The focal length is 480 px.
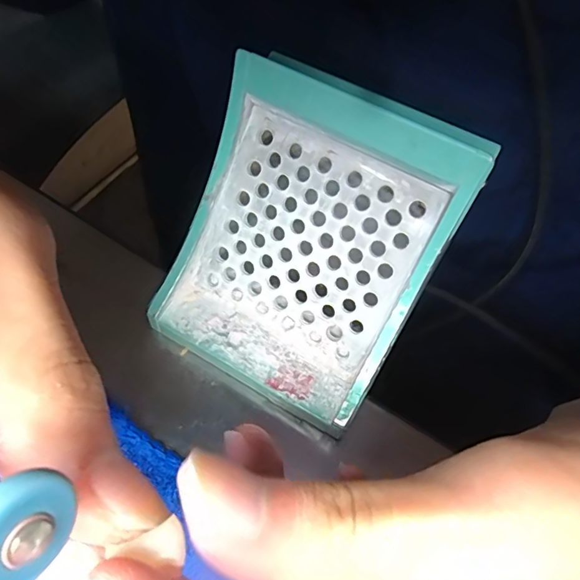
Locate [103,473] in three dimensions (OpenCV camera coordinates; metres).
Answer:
(-0.029, 0.028, 0.074)

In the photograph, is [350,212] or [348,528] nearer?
[348,528]

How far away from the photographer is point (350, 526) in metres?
0.08

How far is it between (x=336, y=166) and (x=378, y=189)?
0.046 feet

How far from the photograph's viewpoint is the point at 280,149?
0.467 ft

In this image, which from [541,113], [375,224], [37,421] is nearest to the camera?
[37,421]

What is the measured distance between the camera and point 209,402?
0.495 ft

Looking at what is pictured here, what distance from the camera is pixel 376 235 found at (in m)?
0.14

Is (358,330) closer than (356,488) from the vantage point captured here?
No

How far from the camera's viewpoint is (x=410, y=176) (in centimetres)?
13.1

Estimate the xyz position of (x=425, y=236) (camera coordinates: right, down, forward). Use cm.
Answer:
(3.8, -1.5, 13.4)

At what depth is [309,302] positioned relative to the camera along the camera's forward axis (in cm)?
15.1

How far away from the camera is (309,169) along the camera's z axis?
0.14 metres

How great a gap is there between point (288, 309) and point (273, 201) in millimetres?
34

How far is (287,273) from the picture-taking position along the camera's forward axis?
0.497 ft

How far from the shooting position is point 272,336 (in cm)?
15.4

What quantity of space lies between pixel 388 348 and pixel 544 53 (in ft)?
0.47

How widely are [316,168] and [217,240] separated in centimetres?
4.0

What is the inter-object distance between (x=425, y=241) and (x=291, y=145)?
0.05 m

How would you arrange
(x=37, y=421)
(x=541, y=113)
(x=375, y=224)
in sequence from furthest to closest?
(x=541, y=113), (x=375, y=224), (x=37, y=421)

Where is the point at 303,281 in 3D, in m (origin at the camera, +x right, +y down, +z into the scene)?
(0.004, -0.003, 0.150)

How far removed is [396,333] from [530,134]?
0.475 ft

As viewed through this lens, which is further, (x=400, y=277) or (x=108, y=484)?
(x=400, y=277)
